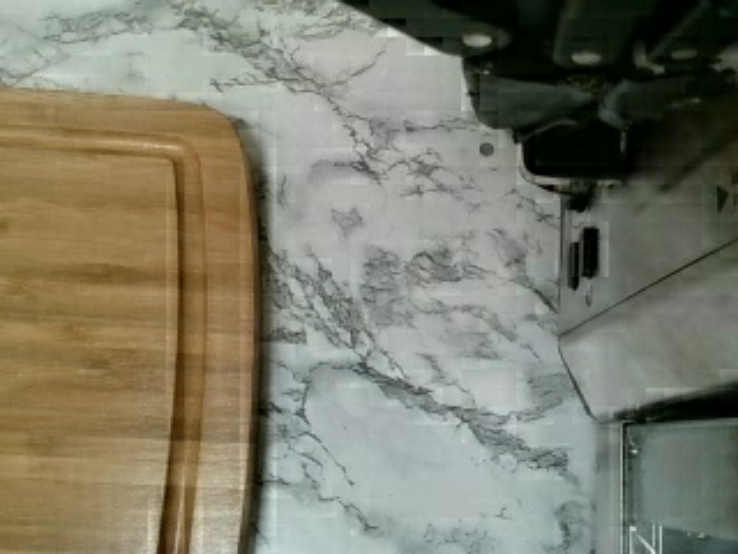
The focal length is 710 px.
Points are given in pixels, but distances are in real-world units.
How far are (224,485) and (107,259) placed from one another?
0.293 ft

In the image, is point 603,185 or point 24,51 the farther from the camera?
point 24,51

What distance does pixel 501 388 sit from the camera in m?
0.266

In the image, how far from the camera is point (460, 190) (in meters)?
0.284

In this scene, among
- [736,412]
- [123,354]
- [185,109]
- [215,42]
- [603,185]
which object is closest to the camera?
[736,412]

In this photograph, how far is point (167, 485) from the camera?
0.242 m

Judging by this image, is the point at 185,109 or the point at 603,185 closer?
the point at 603,185

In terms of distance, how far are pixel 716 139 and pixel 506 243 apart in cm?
14.1

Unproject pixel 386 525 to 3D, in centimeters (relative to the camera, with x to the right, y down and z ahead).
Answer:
(0.6, 8.8, 25.5)

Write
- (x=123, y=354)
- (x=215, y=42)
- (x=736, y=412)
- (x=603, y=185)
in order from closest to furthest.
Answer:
(x=736, y=412) → (x=603, y=185) → (x=123, y=354) → (x=215, y=42)

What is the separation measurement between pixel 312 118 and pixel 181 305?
0.305ft

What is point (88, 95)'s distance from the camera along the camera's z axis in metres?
0.275

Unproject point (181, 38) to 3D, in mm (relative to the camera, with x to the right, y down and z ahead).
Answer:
(-77, -99, 301)

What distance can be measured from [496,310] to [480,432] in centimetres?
4.7

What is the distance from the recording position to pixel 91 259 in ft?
0.853

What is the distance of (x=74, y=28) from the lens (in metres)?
0.303

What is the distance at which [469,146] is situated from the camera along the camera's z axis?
0.947 feet

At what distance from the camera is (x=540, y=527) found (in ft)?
0.834

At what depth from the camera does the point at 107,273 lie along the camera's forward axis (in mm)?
259

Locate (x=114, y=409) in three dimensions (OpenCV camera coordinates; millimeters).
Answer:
(-85, 44, 248)

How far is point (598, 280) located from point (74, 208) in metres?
0.184

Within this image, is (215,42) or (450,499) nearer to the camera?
(450,499)

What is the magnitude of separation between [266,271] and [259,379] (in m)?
0.041
